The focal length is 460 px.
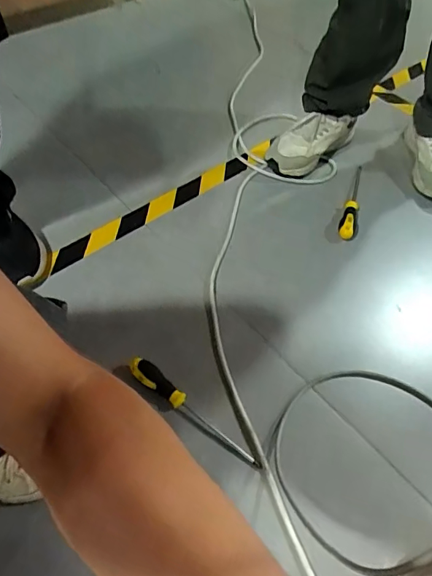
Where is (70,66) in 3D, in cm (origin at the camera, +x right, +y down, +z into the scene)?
(-32.0, -48.6, 100.0)

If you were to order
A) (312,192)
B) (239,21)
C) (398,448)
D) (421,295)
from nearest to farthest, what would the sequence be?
(398,448) → (421,295) → (312,192) → (239,21)

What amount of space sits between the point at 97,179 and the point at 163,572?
80.8 centimetres

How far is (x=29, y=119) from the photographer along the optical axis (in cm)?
93.2

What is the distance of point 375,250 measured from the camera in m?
0.931

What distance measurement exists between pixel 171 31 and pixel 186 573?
109.5 centimetres

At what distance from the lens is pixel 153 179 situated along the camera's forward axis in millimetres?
949

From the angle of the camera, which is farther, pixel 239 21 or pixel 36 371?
pixel 239 21

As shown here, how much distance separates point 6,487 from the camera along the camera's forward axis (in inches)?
22.89

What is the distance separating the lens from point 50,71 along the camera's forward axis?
0.961 metres

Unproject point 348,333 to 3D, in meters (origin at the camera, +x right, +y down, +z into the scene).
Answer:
(0.237, 0.081, 0.816)

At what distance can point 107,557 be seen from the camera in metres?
0.215

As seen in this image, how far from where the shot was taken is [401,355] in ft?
2.637

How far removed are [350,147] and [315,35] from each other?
262mm

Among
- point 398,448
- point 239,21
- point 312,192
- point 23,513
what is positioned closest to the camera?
point 23,513

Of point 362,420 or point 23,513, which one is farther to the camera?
point 362,420

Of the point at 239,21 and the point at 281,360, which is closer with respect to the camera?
the point at 281,360

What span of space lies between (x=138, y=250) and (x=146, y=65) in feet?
1.692

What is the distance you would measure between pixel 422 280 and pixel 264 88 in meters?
0.647

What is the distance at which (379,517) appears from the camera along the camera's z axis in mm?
660

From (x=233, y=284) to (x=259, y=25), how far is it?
0.719 meters

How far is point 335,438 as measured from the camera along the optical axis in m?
0.725

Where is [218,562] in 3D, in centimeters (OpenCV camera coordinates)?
(0.1, 11.5, 19.2)
